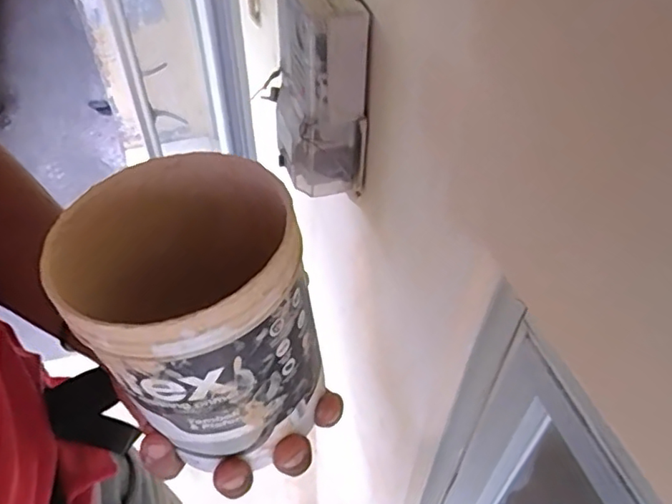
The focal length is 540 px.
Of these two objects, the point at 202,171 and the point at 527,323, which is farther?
the point at 527,323

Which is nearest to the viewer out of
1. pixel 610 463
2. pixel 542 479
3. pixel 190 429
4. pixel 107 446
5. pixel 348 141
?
pixel 190 429

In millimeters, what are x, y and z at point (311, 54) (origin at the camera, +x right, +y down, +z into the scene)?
(-20, -168, 465)

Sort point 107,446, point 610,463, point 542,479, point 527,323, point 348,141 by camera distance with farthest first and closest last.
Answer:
point 542,479, point 348,141, point 107,446, point 527,323, point 610,463

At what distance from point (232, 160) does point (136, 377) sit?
108 millimetres

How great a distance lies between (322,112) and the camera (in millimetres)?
506

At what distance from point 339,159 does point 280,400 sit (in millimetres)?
332

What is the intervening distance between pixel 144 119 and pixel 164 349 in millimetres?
1684

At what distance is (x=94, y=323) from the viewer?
0.682 ft

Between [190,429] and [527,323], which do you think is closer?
[190,429]

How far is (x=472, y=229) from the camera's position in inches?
17.38

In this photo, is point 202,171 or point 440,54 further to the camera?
point 440,54

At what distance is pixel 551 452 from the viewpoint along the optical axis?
1.15 meters

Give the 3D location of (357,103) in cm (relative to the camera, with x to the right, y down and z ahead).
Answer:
(2.0, -13.8, 50.6)

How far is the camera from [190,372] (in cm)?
22.7

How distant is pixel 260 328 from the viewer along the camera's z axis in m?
0.23

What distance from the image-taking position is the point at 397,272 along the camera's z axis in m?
0.55

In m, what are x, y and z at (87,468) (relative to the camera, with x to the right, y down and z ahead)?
(-0.180, 0.157, 0.408)

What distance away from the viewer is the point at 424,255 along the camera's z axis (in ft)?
1.64

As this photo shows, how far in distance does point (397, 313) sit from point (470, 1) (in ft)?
1.06

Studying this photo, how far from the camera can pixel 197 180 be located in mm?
282

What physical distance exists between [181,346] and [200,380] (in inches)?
1.09

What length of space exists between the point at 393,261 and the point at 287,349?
0.31 meters
